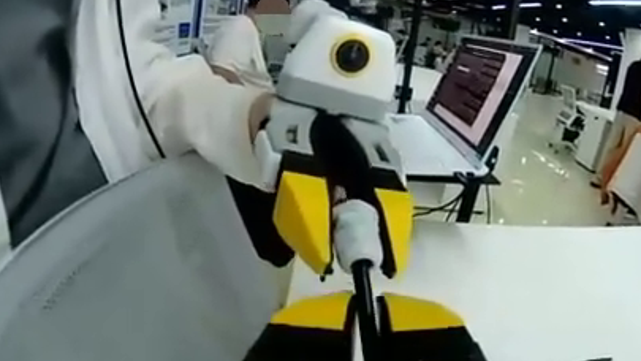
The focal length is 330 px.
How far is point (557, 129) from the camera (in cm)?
411.9
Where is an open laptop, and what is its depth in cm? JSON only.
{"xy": [475, 89], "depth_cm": 67.2}
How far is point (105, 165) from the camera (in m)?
0.216
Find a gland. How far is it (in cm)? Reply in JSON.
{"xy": [353, 233], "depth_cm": 13.6}
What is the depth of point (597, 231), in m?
0.703
